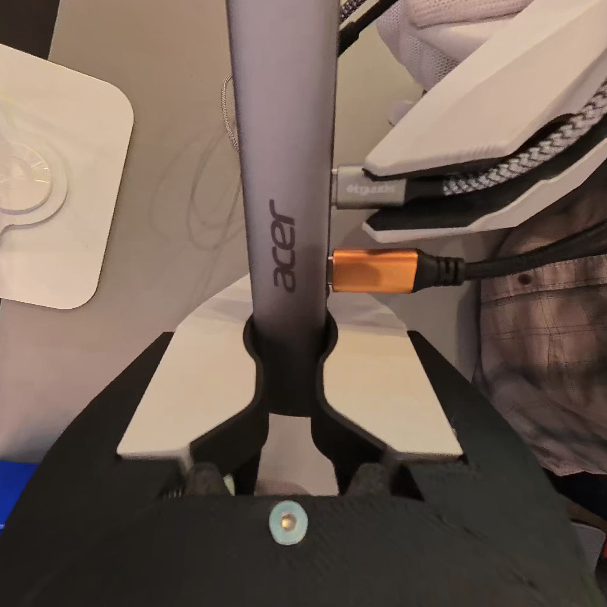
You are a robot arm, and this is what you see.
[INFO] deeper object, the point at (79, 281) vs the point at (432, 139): The point at (79, 281).
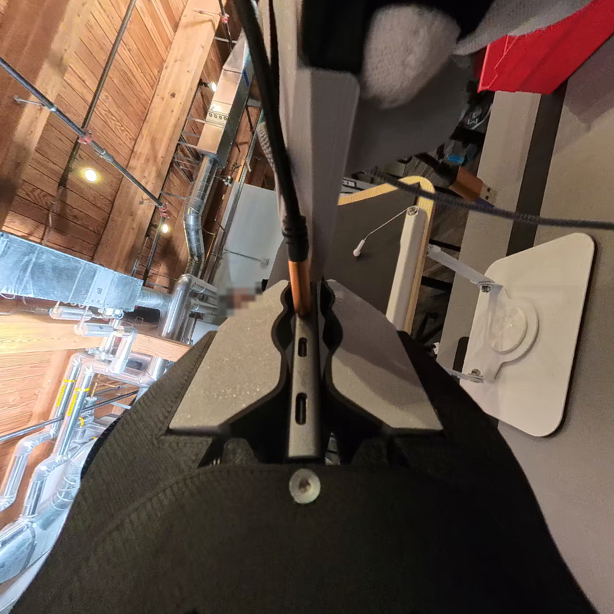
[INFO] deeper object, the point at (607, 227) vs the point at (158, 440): The point at (607, 227).
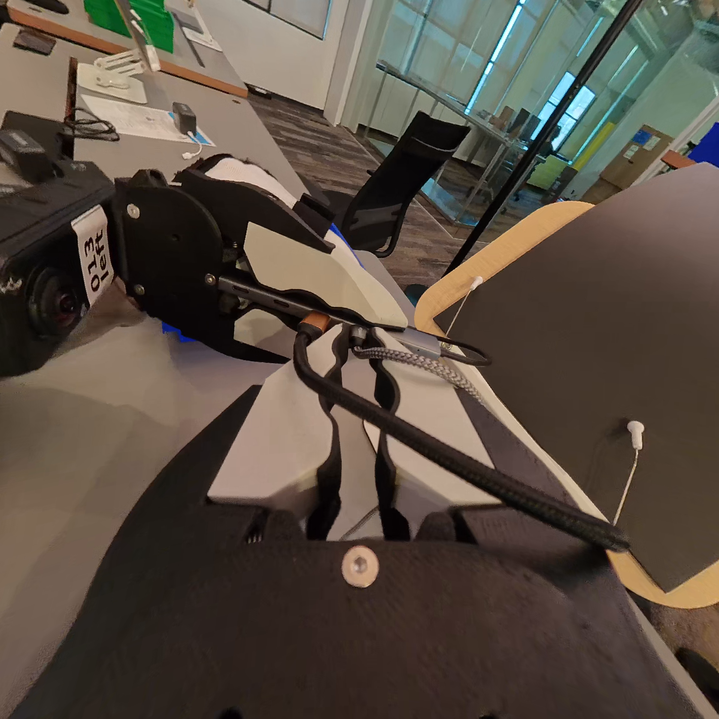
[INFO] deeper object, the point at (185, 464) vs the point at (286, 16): The point at (286, 16).
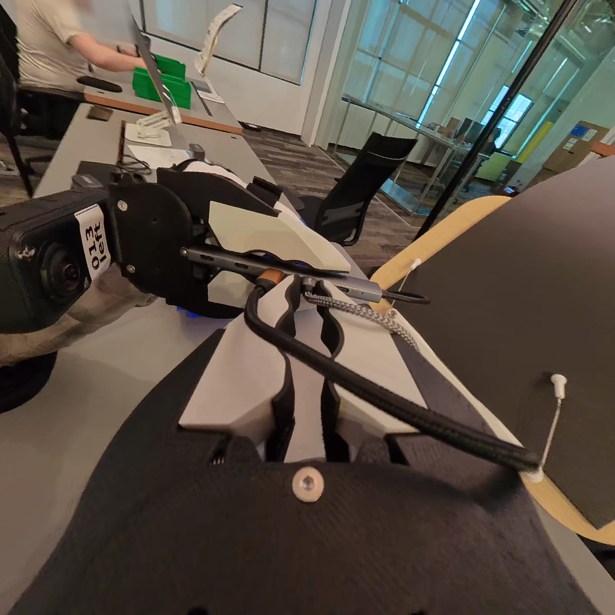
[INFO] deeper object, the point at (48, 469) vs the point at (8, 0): The point at (8, 0).
